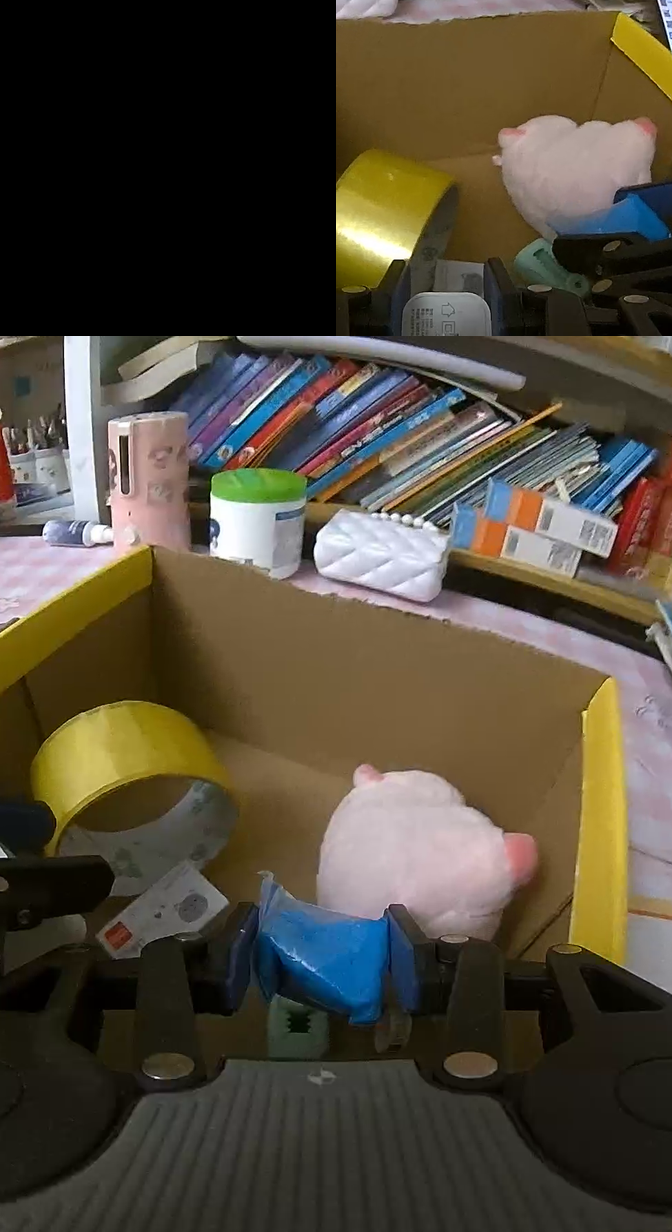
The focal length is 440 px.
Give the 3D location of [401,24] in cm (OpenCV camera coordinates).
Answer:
(-5.7, -8.1, 23.7)

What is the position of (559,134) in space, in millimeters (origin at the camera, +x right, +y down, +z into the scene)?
(33, -20, 264)

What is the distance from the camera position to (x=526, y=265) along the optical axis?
0.804ft

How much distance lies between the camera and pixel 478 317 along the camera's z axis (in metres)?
0.116

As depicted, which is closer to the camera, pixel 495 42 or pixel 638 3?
pixel 495 42

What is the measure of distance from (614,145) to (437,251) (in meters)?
0.112

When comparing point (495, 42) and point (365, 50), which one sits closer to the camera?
point (365, 50)

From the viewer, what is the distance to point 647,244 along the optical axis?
0.473 ft

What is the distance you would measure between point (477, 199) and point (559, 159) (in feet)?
0.243

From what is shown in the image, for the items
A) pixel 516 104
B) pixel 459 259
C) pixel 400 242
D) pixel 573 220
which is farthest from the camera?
pixel 516 104

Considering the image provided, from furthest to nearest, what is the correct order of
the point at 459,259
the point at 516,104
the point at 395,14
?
the point at 395,14
the point at 516,104
the point at 459,259

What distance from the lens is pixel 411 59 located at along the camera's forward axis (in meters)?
0.253

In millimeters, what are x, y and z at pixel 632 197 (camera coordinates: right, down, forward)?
(62, 14, 206)

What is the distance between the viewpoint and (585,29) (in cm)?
28.5

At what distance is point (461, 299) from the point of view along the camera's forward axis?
0.118 metres

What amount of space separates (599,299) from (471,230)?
153mm

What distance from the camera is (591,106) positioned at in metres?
0.329

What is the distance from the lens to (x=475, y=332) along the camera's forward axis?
4.54 inches

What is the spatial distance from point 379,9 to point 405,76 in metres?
0.253

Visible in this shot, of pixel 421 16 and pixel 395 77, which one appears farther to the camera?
pixel 421 16

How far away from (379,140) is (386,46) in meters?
0.069

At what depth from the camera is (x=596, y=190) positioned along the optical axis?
9.07 inches

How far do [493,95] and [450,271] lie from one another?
0.398 ft
